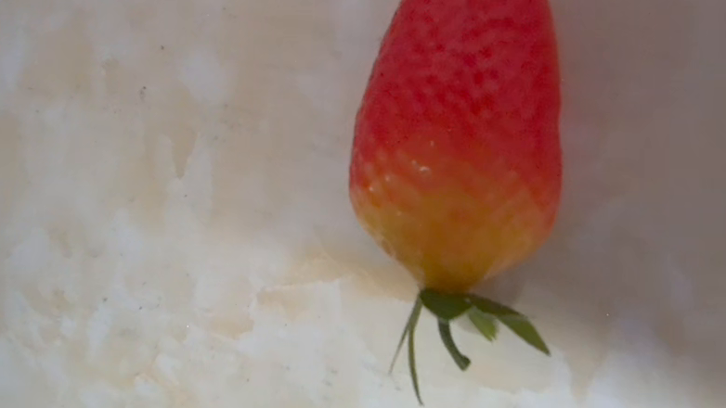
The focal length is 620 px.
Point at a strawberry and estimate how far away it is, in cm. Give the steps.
Location: (456, 171)
Endpoints: (349, 174), (561, 174)
Size in the image = 561 - 349 = 212 px
Actual size ~ 3.8 cm
Distance from the camera = focal length * actual size / size in the image = 620 * 3.8 / 212 = 11.1 cm
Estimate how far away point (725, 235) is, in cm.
11.6
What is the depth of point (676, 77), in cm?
11.8
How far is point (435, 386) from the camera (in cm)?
14.3
